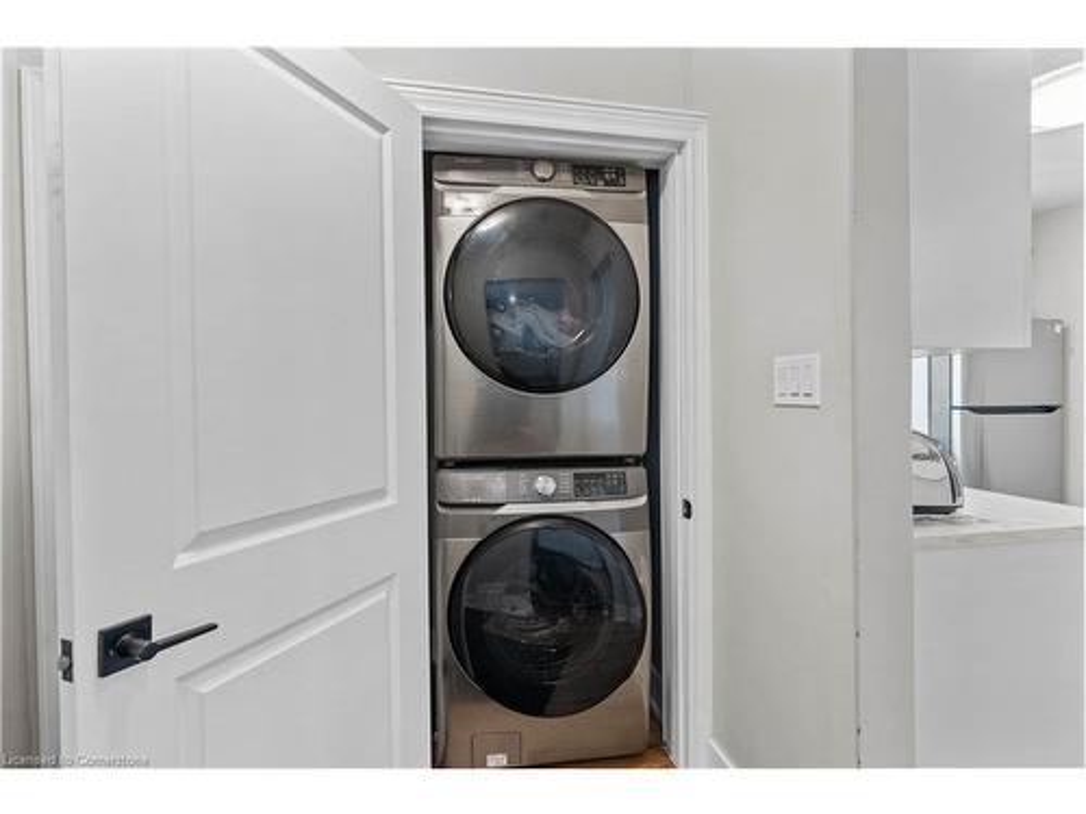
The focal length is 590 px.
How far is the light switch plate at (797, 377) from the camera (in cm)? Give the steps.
Opposite edges: (798, 353), (798, 407)
True span ≈ 11.3 cm
Span in the image = 407 - 353 = 54 px
Distance from the camera = focal length * true span / span in the image = 590 * 11.3 / 54 = 123.5 cm
